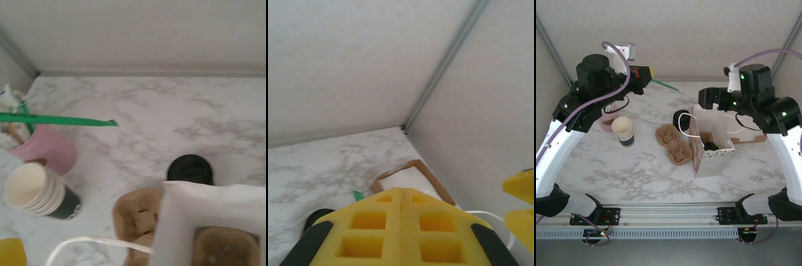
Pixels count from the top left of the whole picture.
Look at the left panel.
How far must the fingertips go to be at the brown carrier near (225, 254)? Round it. About 40cm.
